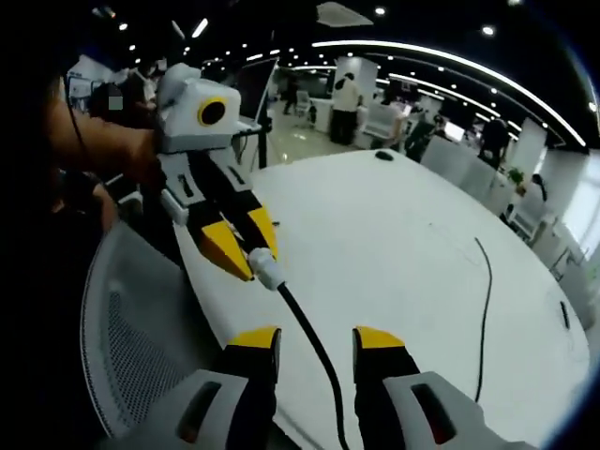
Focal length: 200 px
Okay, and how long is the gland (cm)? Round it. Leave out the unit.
3
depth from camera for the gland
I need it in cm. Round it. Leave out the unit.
14
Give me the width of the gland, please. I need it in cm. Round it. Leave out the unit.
2
